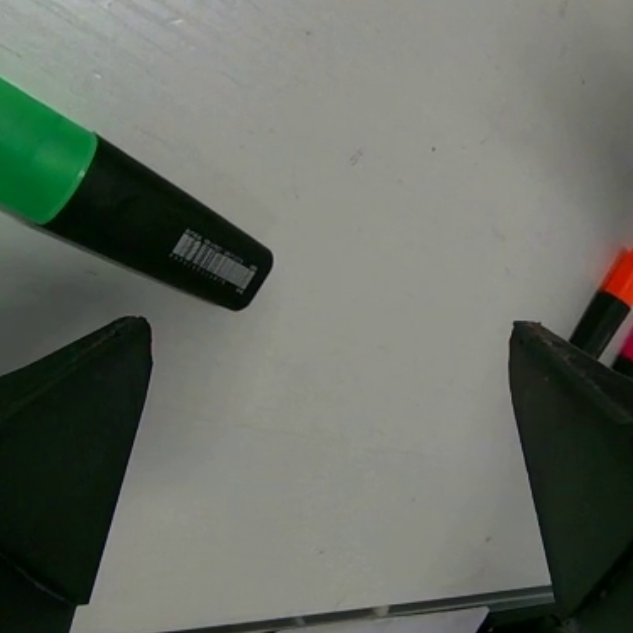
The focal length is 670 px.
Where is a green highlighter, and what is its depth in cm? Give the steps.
Pixel: (85, 191)
Edges: (68, 242), (122, 152)
Size in the image = sqrt((122 - 68)^2 + (242 - 152)^2) = 105 px
Physical size ≈ 2.7 cm
Distance = focal length * physical size / size in the image = 670 * 2.7 / 105 = 17.2 cm
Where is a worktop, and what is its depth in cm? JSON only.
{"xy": [380, 49], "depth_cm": 22.9}
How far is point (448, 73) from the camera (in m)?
0.254
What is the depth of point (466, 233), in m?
0.298
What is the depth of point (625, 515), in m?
0.085
